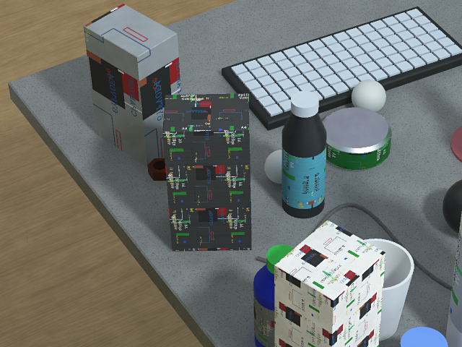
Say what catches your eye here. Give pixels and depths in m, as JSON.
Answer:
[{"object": "bottle", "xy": [303, 158], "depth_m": 1.388}, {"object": "box", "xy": [131, 79], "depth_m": 1.446}]

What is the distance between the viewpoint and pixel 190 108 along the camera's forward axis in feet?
4.350

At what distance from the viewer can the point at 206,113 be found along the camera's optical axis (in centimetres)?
131.9

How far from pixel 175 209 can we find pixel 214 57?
0.372 m

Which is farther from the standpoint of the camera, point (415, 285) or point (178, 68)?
point (178, 68)

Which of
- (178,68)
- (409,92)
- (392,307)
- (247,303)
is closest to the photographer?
(392,307)

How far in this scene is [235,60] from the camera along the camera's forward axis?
5.512ft

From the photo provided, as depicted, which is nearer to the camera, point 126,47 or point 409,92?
point 126,47

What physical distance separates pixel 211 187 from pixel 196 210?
0.037m

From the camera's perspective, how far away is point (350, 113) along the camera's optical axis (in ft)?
5.029

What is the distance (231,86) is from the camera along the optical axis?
5.360 ft

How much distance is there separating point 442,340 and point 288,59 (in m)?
0.539

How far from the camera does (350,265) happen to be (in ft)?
3.673

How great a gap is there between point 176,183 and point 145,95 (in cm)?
15.4

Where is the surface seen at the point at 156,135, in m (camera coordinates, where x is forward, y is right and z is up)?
(1.505, -0.089, 0.045)

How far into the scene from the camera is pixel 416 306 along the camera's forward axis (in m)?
1.342

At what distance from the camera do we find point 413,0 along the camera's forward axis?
5.825 ft

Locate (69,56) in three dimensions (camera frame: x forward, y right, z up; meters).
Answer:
(2.903, -0.369, 0.268)
